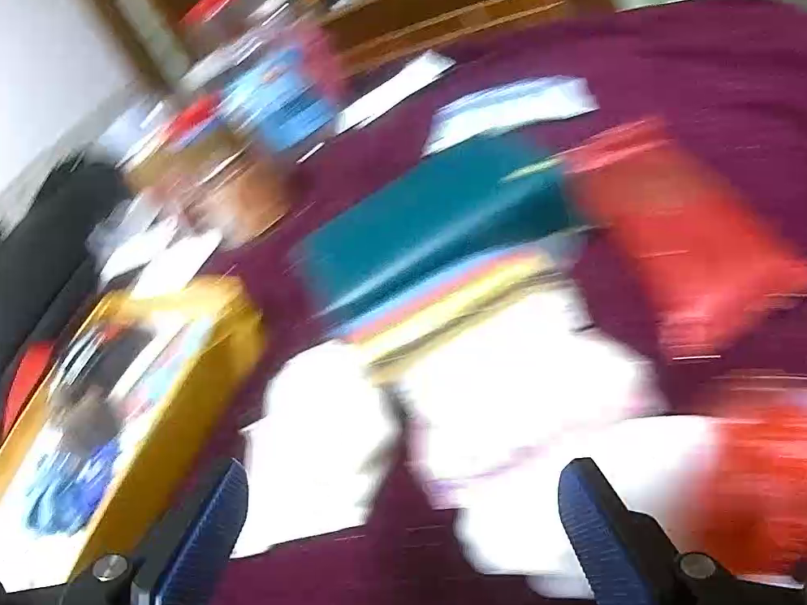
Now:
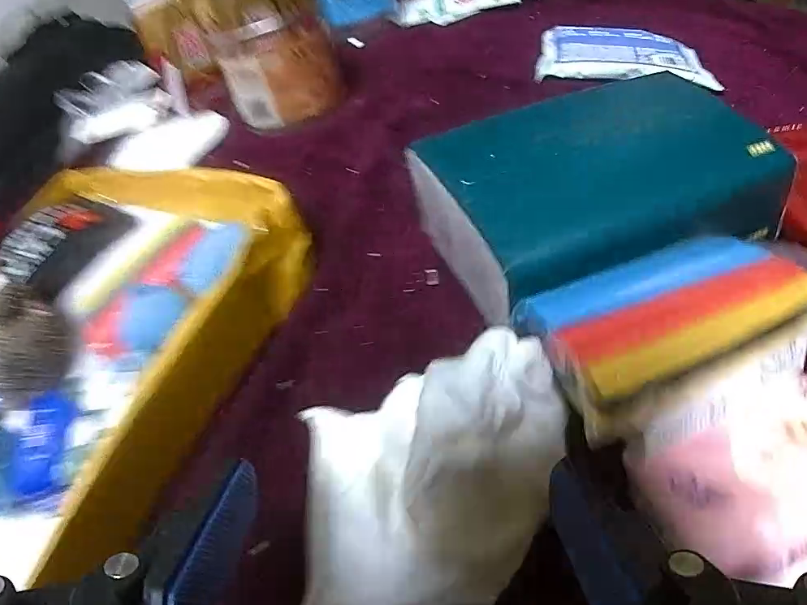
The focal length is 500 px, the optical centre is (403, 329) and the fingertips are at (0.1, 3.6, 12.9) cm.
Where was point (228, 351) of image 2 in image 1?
[202, 400]
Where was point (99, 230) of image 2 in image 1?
[128, 338]
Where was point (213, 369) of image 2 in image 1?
[193, 412]
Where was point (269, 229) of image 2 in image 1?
[224, 317]
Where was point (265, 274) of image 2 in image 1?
[223, 348]
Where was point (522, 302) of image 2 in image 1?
[348, 323]
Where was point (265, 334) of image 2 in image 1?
[230, 388]
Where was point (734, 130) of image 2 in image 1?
[494, 171]
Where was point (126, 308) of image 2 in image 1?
[143, 383]
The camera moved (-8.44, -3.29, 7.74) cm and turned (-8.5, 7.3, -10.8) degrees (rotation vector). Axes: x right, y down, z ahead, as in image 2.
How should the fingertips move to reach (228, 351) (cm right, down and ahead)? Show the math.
Same point in image 1: (202, 400)
Lens distortion: too large to triangulate
Depth by eye ~ 17.8 cm
Right of the camera ~ -6.5 cm
Down from the camera ~ 0.8 cm
From the fingertips = (right, down, depth) - fingertips = (-6.5, 0.8, 17.8) - (0.1, 3.6, 12.9) = (-6.6, -2.8, 4.9) cm
Would the fingertips close on that exact spot? no
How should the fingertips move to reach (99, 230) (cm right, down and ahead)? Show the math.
Same point in image 1: (128, 338)
Lens distortion: significant, but it mostly cancels in the depth
With the camera's turn undone = (128, 338) rotated by (8.5, -7.3, 10.8) degrees = (44, 198)
Parallax in x = 44 - 99 = -55 px
Pixels from centre = 44 - 403 = -359 px
Depth = (focal length * move right - pixels from centre * move ahead) / parallax = (500 * (-8.44) - (-359) * 7.74) / (-55) = (-4220 - (-2778.66)) / (-55) = -1441.34 / (-55) = 26.2 cm
Right of the camera ~ -18.7 cm
Down from the camera ~ -6.1 cm
From the fingertips = (right, down, depth) - fingertips = (-18.7, -6.1, 26.2) - (0.1, 3.6, 12.9) = (-18.8, -9.7, 13.3) cm
Would the fingertips close on that exact spot? no
